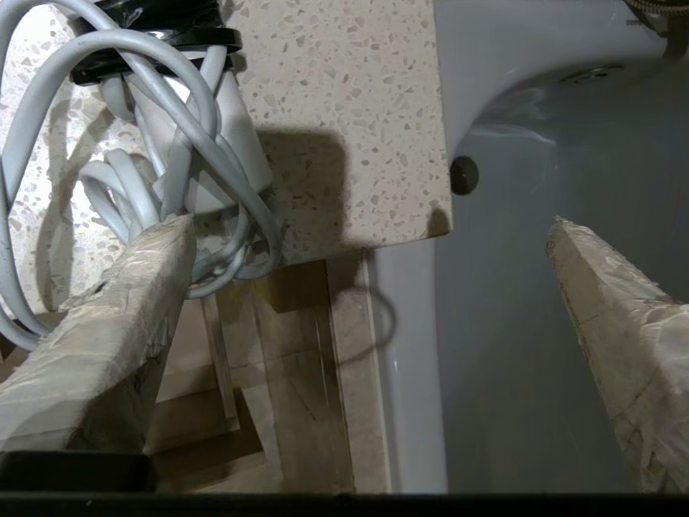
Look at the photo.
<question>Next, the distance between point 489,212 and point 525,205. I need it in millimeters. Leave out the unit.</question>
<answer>86</answer>
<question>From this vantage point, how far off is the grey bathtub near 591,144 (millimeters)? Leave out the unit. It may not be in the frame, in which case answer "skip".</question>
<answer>860</answer>
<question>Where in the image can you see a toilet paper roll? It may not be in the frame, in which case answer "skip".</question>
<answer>skip</answer>
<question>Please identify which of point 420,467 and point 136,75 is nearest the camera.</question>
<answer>point 136,75</answer>
